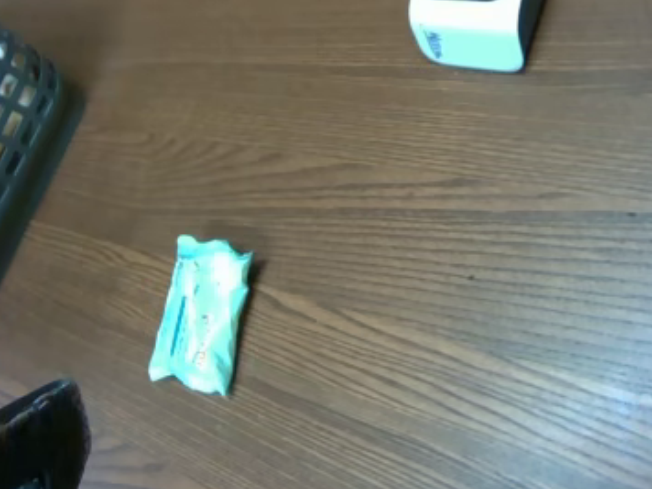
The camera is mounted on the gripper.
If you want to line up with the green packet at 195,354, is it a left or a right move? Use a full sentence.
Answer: To bring the tool in line with the green packet at 195,354, nudge it left.
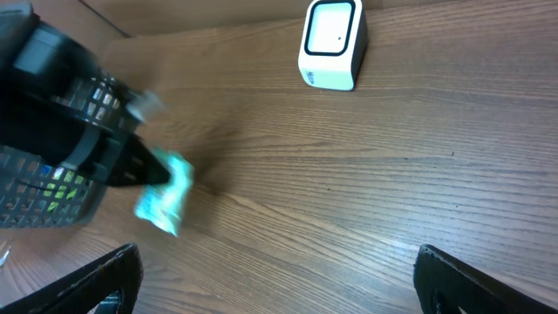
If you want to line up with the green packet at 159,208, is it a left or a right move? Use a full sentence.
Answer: To bring the tool in line with the green packet at 159,208, nudge it left.
